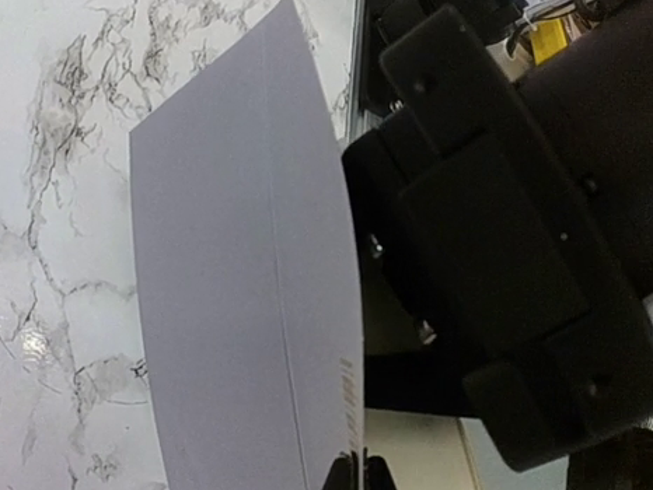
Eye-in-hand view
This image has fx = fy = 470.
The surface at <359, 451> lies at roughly 0.093m from the camera.
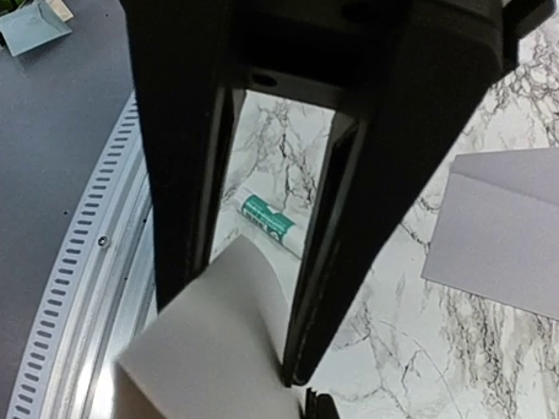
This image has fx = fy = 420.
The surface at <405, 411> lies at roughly 0.268m from the camera.
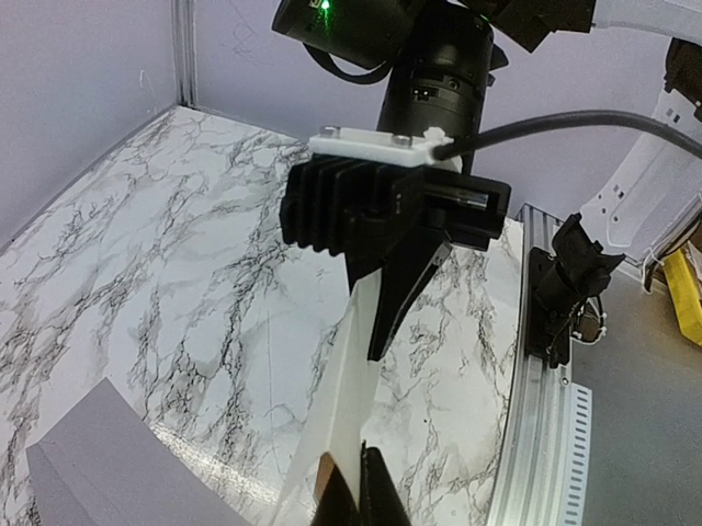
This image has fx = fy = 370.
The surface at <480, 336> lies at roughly 0.433m from the camera.
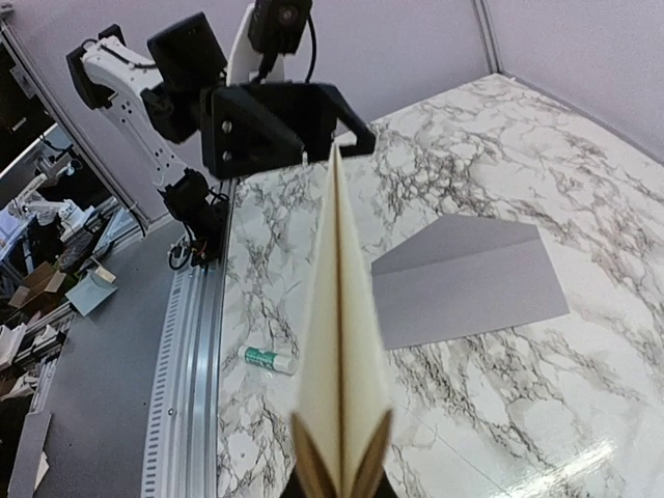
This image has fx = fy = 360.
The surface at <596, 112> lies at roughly 0.494m from the camera.
